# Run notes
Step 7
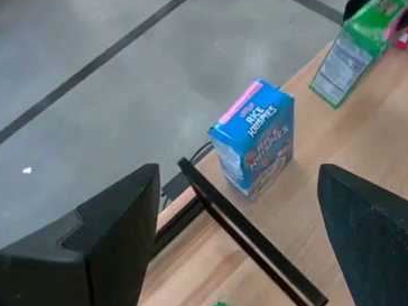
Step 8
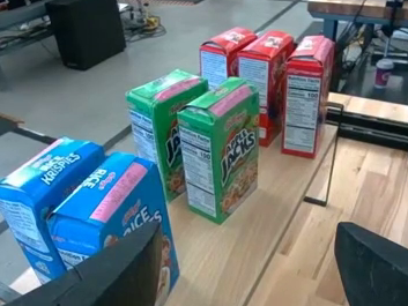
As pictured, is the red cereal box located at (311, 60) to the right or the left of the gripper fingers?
right
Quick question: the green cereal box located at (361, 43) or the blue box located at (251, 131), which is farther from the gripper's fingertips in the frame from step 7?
green cereal box
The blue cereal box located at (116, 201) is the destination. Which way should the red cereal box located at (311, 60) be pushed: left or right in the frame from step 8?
left
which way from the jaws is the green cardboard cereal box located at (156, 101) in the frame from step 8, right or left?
left
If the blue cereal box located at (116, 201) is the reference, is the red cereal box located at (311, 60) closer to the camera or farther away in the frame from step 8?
farther
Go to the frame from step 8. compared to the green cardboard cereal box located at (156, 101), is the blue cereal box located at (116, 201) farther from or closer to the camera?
closer
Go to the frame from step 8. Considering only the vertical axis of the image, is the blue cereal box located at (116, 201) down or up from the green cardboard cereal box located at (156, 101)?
down
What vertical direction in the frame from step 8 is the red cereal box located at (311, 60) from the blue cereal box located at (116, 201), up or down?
up
